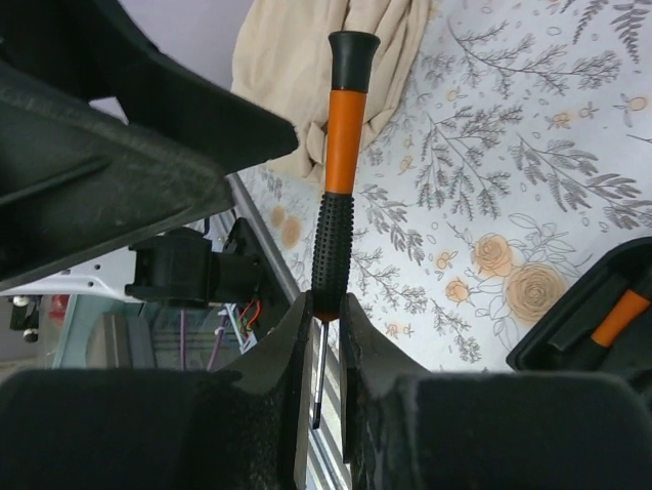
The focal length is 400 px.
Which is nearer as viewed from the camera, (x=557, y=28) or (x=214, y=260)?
(x=557, y=28)

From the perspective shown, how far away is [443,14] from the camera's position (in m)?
0.354

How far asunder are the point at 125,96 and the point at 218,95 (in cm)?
4.6

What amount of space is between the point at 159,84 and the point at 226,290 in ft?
1.080

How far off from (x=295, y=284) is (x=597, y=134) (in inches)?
12.67

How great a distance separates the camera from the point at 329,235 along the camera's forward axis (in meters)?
0.134

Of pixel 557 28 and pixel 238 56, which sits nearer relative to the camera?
pixel 557 28

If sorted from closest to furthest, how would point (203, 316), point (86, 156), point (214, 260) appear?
point (86, 156) → point (214, 260) → point (203, 316)

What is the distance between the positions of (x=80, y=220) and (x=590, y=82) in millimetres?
295

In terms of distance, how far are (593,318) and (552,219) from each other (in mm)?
74

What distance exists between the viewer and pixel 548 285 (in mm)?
256

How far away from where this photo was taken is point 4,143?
0.355 ft

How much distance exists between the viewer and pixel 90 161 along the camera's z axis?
0.109 meters

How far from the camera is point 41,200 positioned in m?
0.115

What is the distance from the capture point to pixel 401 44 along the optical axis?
37.7 centimetres

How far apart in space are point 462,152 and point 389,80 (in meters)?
0.114

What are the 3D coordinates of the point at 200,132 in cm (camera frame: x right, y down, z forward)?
(-5.6, -5.0, 17.8)

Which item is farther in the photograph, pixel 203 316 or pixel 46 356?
pixel 46 356

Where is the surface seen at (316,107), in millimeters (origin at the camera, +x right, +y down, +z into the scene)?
(-9, -140, 409)

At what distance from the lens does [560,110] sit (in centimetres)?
26.6

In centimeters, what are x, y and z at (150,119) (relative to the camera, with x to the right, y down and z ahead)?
(-7.9, -5.6, 18.0)

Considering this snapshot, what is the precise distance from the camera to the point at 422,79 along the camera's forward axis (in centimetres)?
36.2

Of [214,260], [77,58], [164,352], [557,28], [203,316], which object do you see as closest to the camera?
[77,58]
